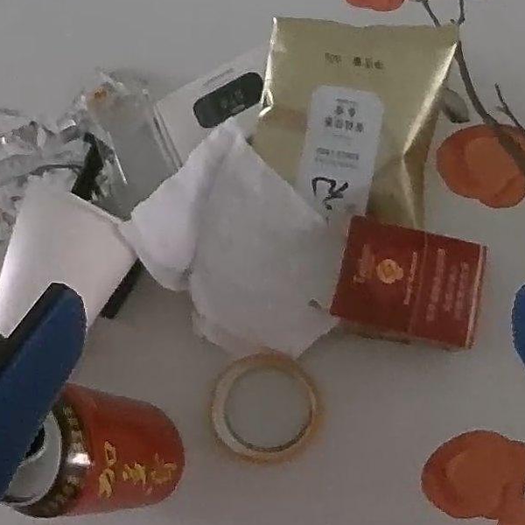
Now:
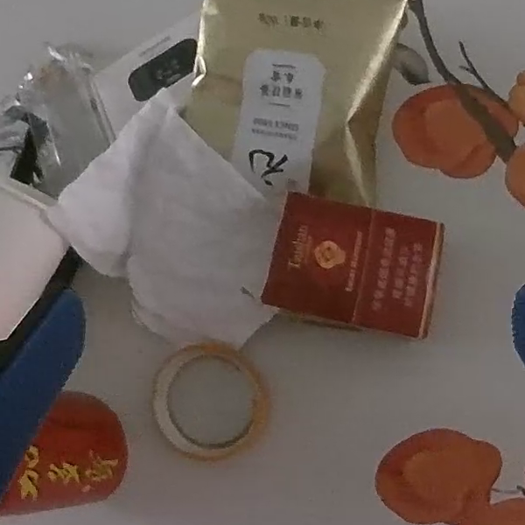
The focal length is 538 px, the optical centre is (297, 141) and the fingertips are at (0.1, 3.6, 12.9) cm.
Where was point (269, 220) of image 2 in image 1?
[331, 240]
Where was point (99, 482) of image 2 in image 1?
[160, 484]
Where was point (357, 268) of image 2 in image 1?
[413, 284]
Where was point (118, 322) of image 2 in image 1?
[177, 333]
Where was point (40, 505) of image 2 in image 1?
[110, 504]
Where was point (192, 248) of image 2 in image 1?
[253, 265]
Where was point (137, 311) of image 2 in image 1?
[198, 324]
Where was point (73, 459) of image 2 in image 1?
[141, 461]
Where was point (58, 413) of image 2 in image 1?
[123, 417]
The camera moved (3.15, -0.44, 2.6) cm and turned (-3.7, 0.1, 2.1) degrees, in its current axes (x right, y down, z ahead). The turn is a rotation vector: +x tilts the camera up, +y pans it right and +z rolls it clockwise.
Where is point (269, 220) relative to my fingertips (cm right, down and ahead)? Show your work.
In image 1: (331, 240)
Lens distortion: small
With the camera's turn undone = (331, 240) rotated by (3.7, -0.1, -2.1) degrees = (333, 203)
Parallax in x = 333 - 269 = 64 px
Pixels from centre = 333 - 297 = 36 px
Depth = (focal length * move right - pixels from centre * move ahead) / parallax = (538 * 3.15 - 36 * 2.6) / 64 = (1694.7 - 93.6) / 64 = 1601.1 / 64 = 25.0 cm
Right of the camera = (x - centre x) * depth / focal length = (269 - 297) * 25.0 / 538 = -1.3 cm
Down from the camera = (y - centre y) * depth / focal length = (220 - 141) * 25.0 / 538 = 3.7 cm
Offset = (right, down, depth) - fingertips = (-1.3, 3.7, 25.0) - (0.1, 3.6, 12.9) = (-1.4, 0.1, 12.1) cm
Between the fingers? no
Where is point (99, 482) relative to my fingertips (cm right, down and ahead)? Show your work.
In image 1: (160, 484)
Lens distortion: too large to triangulate
Depth by eye: about 20.8 cm
Right of the camera: about -9.6 cm
Down from the camera: about 16.4 cm
Offset = (right, down, depth) - fingertips = (-9.6, 16.4, 20.8) - (0.1, 3.6, 12.9) = (-9.7, 12.8, 7.9) cm
Between the fingers? no
